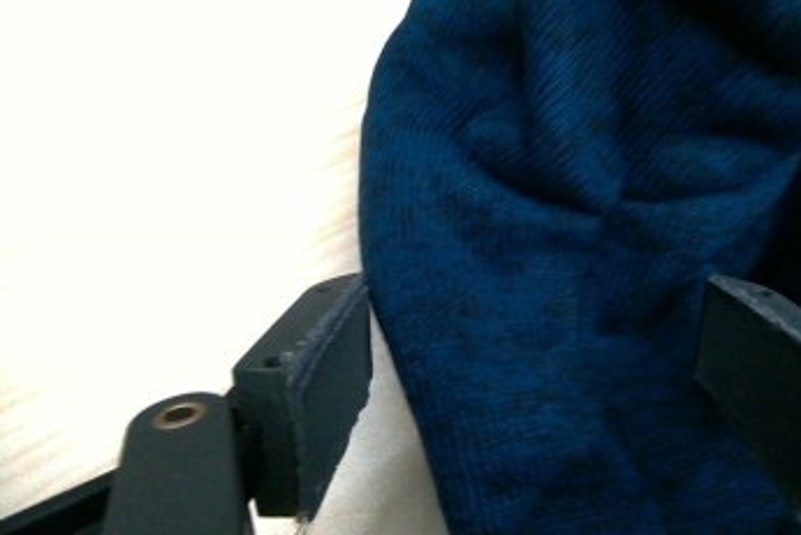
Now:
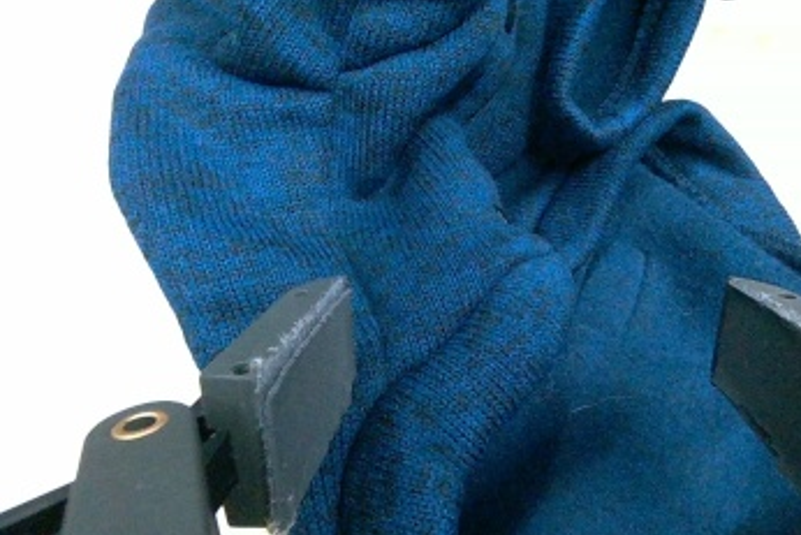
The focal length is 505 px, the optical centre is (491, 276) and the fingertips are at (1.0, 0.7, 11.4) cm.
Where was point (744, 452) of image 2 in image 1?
out of view
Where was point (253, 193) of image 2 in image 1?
[511, 323]
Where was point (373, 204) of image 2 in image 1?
[621, 342]
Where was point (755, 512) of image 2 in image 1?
out of view
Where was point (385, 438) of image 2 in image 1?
out of view
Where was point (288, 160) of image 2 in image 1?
[549, 289]
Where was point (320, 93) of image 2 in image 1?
[594, 218]
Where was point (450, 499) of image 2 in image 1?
out of view
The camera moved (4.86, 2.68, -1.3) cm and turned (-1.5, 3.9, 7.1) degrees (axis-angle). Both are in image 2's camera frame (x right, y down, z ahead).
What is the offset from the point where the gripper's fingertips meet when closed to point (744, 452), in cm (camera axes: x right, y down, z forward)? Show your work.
Same point in image 1: out of view, so can't triangulate
Depth by eye ≈ 12.2 cm
Right of the camera = (x - centre x) × depth / focal length = (744 - 491) × 12.2 / 505 = 6.1 cm
Down from the camera = (y - centre y) × depth / focal length = (452 - 276) × 12.2 / 505 = 4.3 cm
From the fingertips = (right, down, depth) - fingertips = (6.1, 4.3, 12.2) - (1.0, 0.7, 11.4) = (5.1, 3.6, 0.8) cm
Would closing now pinch that exact spot? no
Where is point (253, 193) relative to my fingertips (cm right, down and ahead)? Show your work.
Same point in image 1: (511, 323)
Lens distortion: small
With the camera's turn undone = (511, 323) rotated by (1.5, -3.9, -7.1) degrees = (482, 309)
Parallax in x = 482 - 253 = 229 px
Pixels from centre = 482 - 491 = -9 px
Depth = (focal length × move right - pixels from centre × move ahead) / parallax = (505 × 4.86 - (-9) × (-1.3)) / 229 = (2454.3 - 11.7) / 229 = 2442.6 / 229 = 10.7 cm
Right of the camera = (x - centre x) × depth / focal length = (253 - 491) × 10.7 / 505 = -5.0 cm
Down from the camera = (y - centre y) × depth / focal length = (193 - 276) × 10.7 / 505 = -1.8 cm
From the fingertips = (right, down, depth) - fingertips = (-5.0, -1.8, 10.7) - (1.0, 0.7, 11.4) = (-6.0, -2.5, -0.7) cm
Would closing now pinch that exact spot? no
